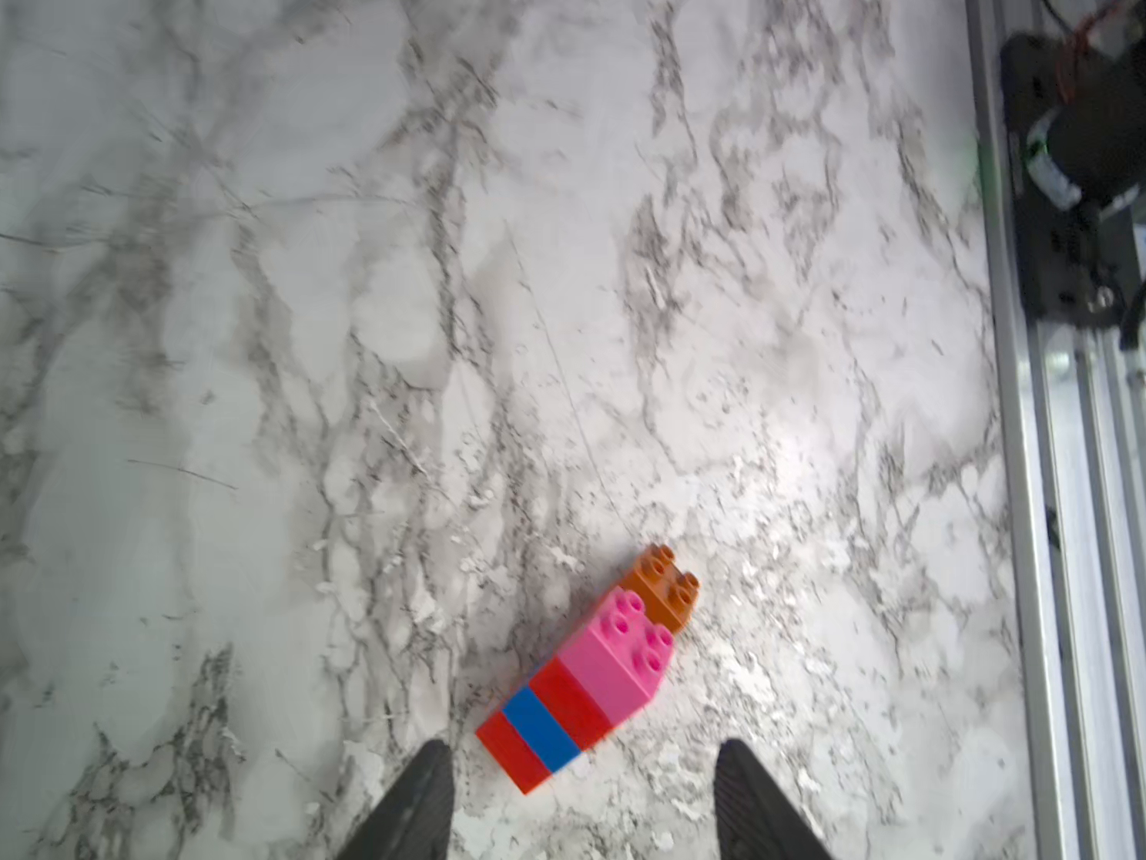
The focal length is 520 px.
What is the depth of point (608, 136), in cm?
30.5
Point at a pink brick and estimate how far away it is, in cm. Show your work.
Location: (618, 653)
Opposite edges: (589, 617), (654, 693)
Size in the image = sqrt((654 - 589)^2 + (693 - 617)^2) = 100 px
Physical size: about 3.2 cm
Distance from the camera = focal length * physical size / size in the image = 520 * 3.2 / 100 = 16.6 cm
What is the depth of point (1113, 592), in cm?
27.4
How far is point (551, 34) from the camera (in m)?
0.32
